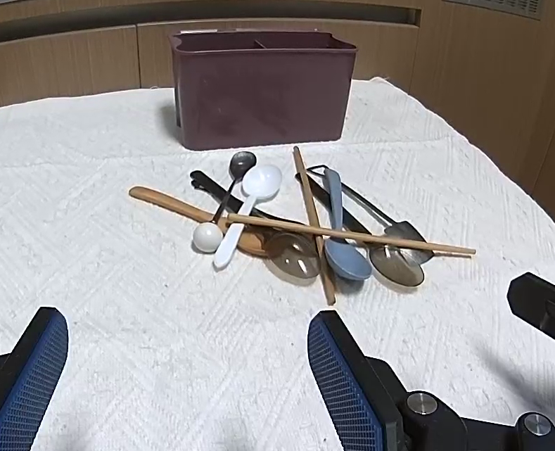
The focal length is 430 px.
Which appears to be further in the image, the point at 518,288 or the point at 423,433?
the point at 518,288

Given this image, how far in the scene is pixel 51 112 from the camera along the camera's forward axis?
47.5 cm

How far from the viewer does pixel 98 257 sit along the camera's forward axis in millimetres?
296

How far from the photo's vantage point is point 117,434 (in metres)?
0.20

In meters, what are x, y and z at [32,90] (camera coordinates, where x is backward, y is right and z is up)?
(-0.493, -0.324, 0.182)

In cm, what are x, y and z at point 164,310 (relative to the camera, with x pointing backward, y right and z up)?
(-26.8, -7.1, -5.5)

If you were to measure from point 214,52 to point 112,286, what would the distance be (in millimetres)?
228

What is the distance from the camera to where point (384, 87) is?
628 millimetres

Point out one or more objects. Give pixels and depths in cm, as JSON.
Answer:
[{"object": "small black spoon", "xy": [239, 167], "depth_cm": 39.6}, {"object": "wooden spoon", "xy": [184, 207], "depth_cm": 34.5}, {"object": "white spoon", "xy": [250, 209], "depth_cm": 34.6}, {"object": "dark maroon utensil bin", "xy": [262, 94], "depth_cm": 41.2}, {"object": "table", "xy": [58, 258], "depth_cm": 28.8}]

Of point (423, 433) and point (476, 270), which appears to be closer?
point (423, 433)

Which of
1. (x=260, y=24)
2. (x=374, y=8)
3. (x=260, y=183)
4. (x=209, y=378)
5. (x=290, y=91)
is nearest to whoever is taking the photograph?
(x=209, y=378)

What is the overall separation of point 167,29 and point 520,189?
1.559 ft

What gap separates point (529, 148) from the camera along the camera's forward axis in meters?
0.91

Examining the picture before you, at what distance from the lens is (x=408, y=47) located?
2.122 feet

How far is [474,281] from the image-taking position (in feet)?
1.04

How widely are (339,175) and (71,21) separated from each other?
0.39m

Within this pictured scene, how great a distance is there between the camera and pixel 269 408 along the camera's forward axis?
22.3cm

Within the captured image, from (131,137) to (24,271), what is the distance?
0.702ft
